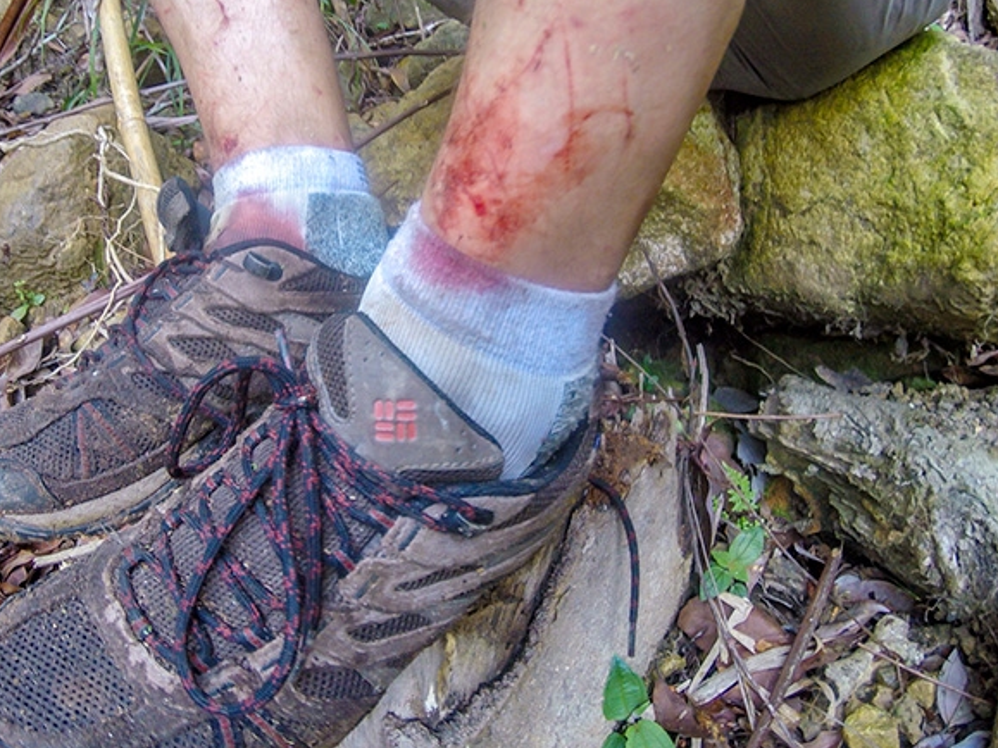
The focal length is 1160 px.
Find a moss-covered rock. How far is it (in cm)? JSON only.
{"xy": [935, 204], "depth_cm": 58.7}
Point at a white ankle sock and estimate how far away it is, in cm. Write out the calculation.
Position in the image: (492, 342)
Opposite edges: (381, 255), (585, 414)
Span in the image = sqrt((585 - 381)^2 + (414 - 255)^2) = 259 px
Actual span ≈ 9.4 cm
Depth = focal length * actual span / span in the image = 1160 * 9.4 / 259 = 42.1 cm
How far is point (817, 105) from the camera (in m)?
0.64
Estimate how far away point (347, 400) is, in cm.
42.9
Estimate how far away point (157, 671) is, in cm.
44.5
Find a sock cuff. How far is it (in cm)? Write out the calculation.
Position in the image: (488, 304)
Opposite edges: (380, 262), (597, 347)
Span in the image = sqrt((597 - 380)^2 + (347 - 262)^2) = 233 px
Actual span ≈ 8.3 cm
Depth = focal length * actual span / span in the image = 1160 * 8.3 / 233 = 41.3 cm
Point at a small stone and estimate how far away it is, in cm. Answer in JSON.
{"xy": [49, 214], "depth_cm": 82.2}
